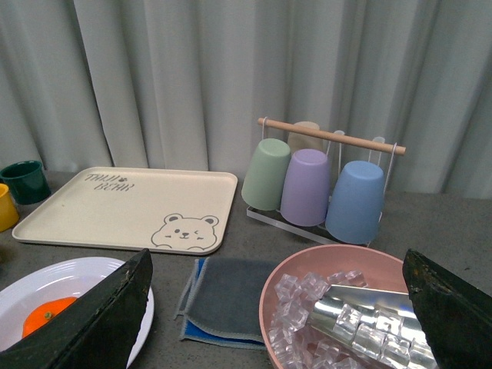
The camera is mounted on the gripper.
**Question:** To swap the places of the wooden handle and the orange at (48, 310), which way in the image must the orange at (48, 310) move, right or left?
a: left
b: right
**Answer:** b: right

**Question:** Which edge of the image, right or left, is the wooden handle closer to than the gripper is?
a: left
b: right
**Answer:** b: right

**Question:** Suppose two grippers wait at opposite side edges of the image. Which one, left or right, has the shorter reach to the plate at (72, 277)?
a: right
b: left
**Answer:** b: left

**Question:** Would shoving the orange at (48, 310) leftward bring it closer to the middle of the picture?
a: no
b: yes
**Answer:** a: no

